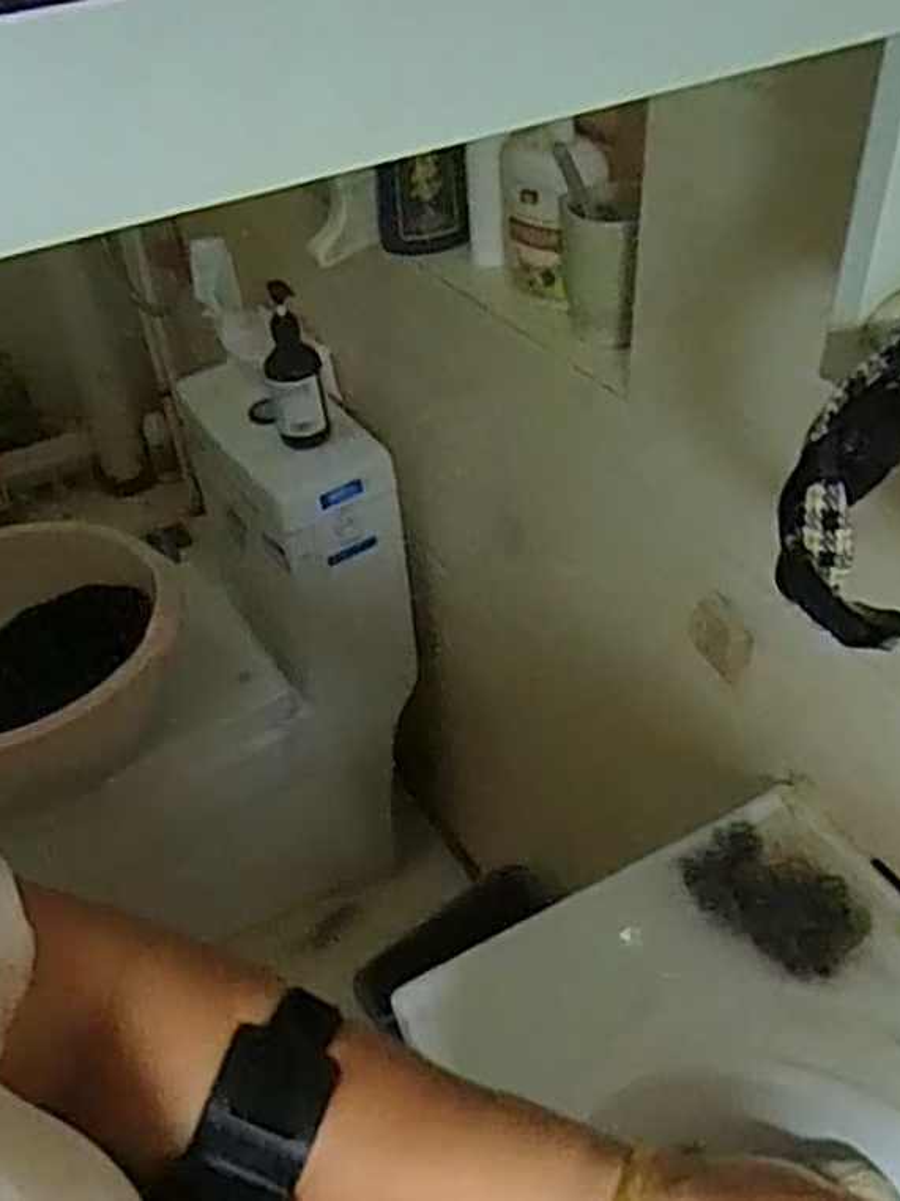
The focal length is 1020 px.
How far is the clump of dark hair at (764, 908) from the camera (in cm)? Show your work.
Endpoints: (692, 852), (848, 960)
Actual span: about 12.3 cm
Span in pixels = sqrt((848 - 692)^2 + (960 - 852)^2) = 190 px
Depth = focal length * actual span / span in pixels = 1020 * 12.3 / 190 = 66.0 cm
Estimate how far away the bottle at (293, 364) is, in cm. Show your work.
Endpoints: (279, 281), (303, 449)
Actual span: about 18.6 cm
Span in pixels = sqrt((303 - 279)^2 + (449 - 281)^2) = 170 px
Depth = focal length * actual span / span in pixels = 1020 * 18.6 / 170 = 111.6 cm
